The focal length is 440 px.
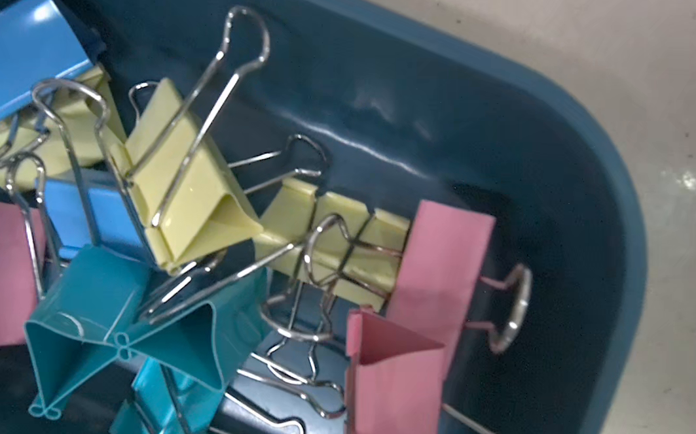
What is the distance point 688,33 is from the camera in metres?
0.180

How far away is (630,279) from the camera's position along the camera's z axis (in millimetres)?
107

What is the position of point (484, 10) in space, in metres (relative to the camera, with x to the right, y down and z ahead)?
(0.054, -0.074, 0.185)

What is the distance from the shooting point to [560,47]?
182mm

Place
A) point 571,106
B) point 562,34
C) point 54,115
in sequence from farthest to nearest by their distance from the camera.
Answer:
point 562,34
point 54,115
point 571,106

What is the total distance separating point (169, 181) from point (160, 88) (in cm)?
3.0

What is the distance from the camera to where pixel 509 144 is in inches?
5.40

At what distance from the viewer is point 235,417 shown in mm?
168

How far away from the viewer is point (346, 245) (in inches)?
6.25

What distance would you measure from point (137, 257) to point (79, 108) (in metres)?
0.055

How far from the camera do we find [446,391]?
0.165 meters

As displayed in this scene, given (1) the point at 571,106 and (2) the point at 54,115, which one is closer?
(1) the point at 571,106

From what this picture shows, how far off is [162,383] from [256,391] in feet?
0.117

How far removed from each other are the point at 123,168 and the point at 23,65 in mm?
51

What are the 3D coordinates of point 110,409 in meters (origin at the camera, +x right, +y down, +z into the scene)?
(-0.095, 0.073, 0.169)

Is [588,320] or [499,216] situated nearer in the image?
[588,320]

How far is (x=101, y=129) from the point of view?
0.534 ft

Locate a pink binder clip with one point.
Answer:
[397,427]
